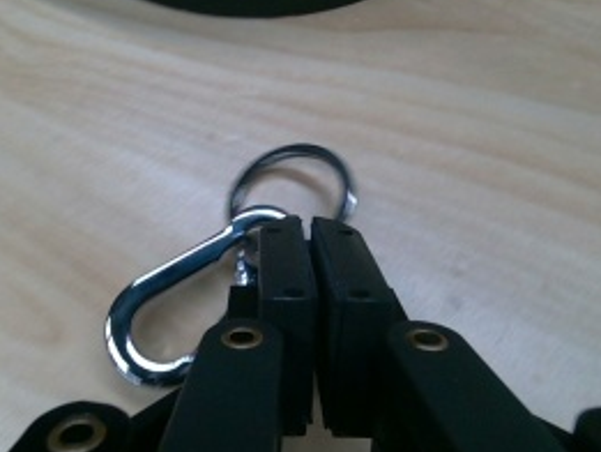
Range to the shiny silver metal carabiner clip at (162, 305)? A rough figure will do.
11 centimeters
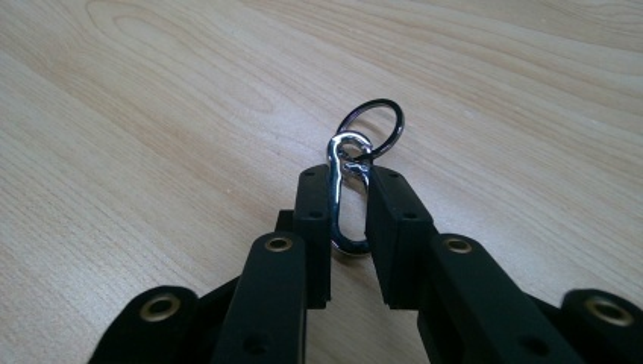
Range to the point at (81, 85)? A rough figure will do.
15 centimeters
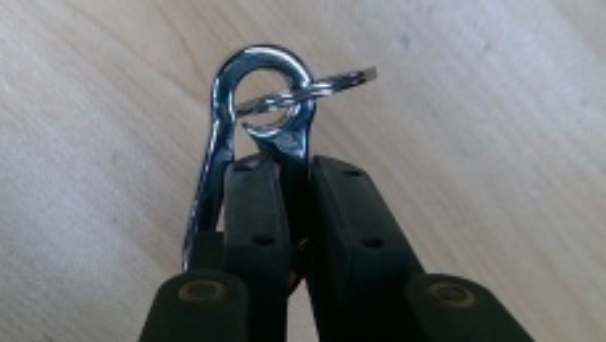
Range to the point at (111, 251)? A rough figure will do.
15 centimeters
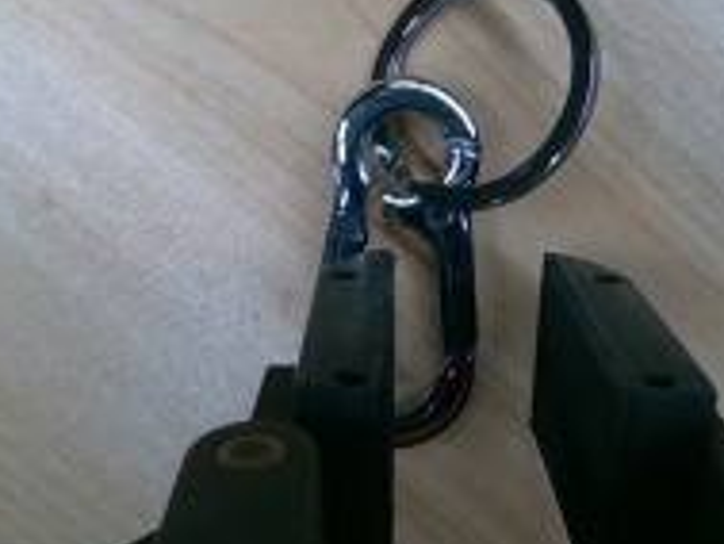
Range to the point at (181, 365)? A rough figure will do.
12 centimeters
